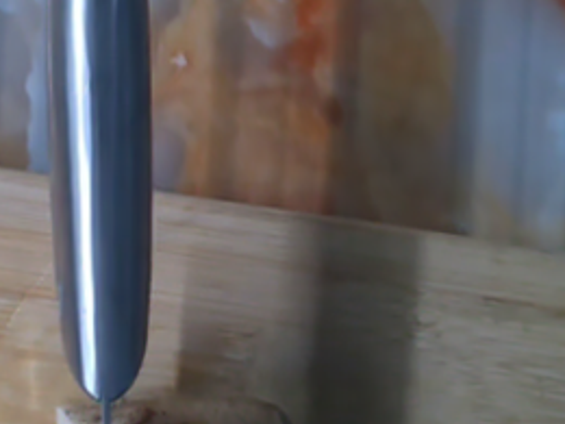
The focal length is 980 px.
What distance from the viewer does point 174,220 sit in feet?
1.015

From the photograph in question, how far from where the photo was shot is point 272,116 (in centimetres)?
33.4

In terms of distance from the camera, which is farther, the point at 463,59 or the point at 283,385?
the point at 463,59

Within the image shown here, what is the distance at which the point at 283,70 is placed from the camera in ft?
1.102

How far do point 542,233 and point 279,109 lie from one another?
0.319 ft

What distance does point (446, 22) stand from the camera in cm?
34.7

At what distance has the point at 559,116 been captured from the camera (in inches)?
13.83

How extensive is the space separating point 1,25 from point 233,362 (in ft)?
0.444

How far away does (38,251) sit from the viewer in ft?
0.985

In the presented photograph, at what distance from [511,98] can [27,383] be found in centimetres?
18.7

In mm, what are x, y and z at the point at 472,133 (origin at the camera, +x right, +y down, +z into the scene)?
(63, -26, 346)

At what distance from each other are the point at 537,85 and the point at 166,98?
12.5 cm

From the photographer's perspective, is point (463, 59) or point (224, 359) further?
point (463, 59)

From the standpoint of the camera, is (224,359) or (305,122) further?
(305,122)

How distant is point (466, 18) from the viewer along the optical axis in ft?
1.143

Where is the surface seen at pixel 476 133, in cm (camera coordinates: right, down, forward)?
(6.4, -2.6, 34.6)

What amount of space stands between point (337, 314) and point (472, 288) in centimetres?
4.4

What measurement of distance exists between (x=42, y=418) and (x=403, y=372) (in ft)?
0.376

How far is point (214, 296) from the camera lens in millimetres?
309

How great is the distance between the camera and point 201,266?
0.310m

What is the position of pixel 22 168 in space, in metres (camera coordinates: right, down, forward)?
(-0.086, -0.015, 0.318)
